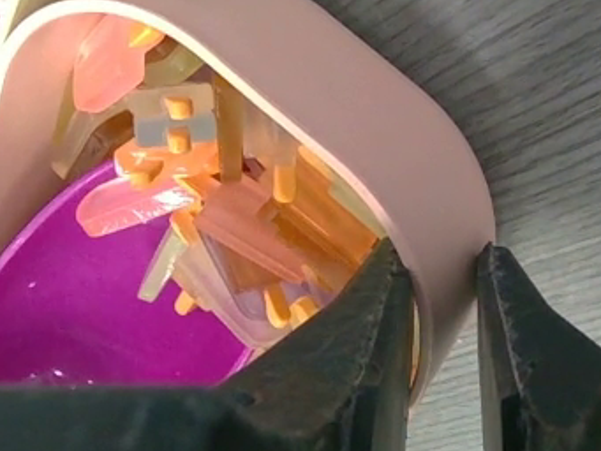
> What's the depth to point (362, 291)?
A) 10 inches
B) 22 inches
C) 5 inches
C
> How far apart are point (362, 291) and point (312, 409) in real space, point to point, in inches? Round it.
2 inches.
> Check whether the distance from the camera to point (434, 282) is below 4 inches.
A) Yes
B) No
B
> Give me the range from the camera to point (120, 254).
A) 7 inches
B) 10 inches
A
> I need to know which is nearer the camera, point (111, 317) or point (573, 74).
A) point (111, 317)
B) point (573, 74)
B
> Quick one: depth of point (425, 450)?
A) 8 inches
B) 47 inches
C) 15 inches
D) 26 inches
A
